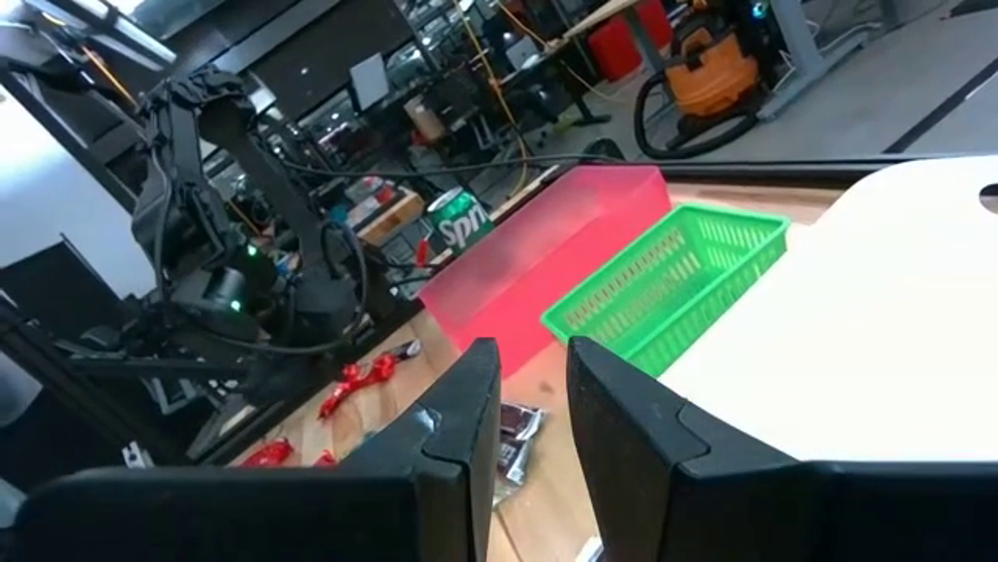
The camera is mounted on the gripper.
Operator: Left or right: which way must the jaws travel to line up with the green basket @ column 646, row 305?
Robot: right
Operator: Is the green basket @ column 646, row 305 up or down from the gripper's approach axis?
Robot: down
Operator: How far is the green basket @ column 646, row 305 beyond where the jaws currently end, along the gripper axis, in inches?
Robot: 11.0 inches
